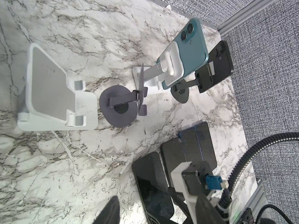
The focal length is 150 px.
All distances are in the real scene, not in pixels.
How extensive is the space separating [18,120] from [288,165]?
35.37 inches

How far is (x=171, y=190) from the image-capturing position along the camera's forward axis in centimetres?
29.1

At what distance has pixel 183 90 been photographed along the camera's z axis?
451mm

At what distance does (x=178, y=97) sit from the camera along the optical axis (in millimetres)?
442

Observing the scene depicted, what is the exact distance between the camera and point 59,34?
0.934ft

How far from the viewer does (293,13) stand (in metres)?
0.563

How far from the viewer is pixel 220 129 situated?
0.551 meters

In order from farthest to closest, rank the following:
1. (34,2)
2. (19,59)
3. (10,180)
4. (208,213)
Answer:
(34,2) > (19,59) > (10,180) > (208,213)

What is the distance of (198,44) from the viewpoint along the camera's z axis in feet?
0.790

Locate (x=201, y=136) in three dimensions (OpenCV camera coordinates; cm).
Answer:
(16.1, 7.2, 45.4)

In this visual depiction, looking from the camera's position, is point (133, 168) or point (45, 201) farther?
point (133, 168)

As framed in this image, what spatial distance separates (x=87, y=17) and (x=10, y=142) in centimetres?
25.3

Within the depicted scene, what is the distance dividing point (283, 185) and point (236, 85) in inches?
18.70

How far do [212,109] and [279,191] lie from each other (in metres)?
0.513

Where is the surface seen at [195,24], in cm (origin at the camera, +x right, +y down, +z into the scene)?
(7.4, -12.8, 23.9)

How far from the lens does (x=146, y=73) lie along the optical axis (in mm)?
328

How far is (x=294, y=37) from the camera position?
566 millimetres

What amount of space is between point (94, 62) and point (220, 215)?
0.317 meters

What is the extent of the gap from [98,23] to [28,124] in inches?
9.15

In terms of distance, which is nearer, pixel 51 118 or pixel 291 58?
pixel 51 118

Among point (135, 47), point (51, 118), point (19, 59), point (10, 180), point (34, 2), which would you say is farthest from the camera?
point (135, 47)

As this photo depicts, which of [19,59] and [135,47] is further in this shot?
[135,47]

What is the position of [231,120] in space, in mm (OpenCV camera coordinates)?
(346, 36, 614)
